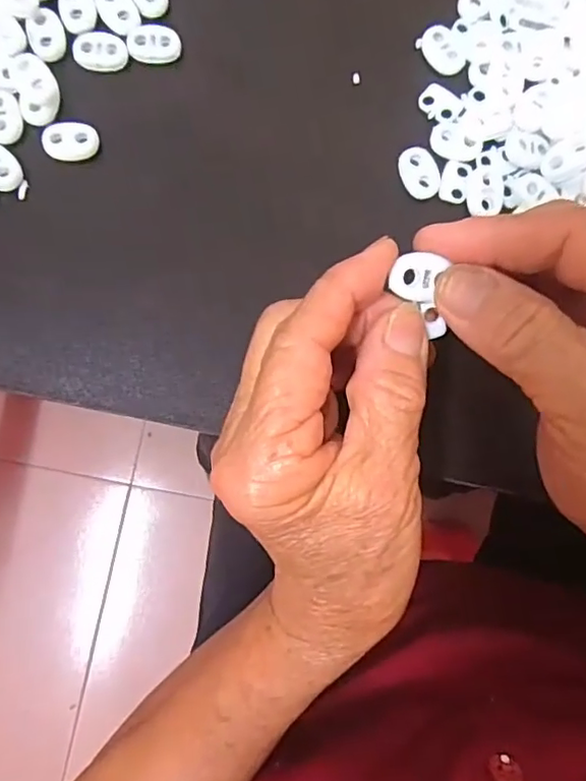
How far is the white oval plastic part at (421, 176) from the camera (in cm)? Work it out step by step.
Endpoints: (418, 146), (418, 200)
Real size ≈ 2.3 cm
Size in the image = 200 − 146 = 54 px
Focal length ≈ 580 px
Depth = focal length × real size ÷ size in the image = 580 × 2.3 ÷ 54 = 24.7 cm
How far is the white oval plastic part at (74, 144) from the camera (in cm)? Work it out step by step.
Endpoints: (41, 141), (100, 141)
Real size ≈ 2.5 cm
Size in the image = 100 − 41 = 59 px
Depth = focal length × real size ÷ size in the image = 580 × 2.5 ÷ 59 = 24.6 cm
